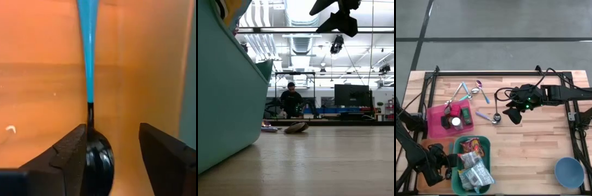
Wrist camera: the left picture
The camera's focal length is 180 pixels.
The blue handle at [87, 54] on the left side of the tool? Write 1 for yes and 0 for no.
1
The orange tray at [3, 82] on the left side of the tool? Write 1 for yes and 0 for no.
1
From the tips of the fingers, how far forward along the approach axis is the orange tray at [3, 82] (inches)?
1.1
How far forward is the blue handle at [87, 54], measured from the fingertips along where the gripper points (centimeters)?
4.5
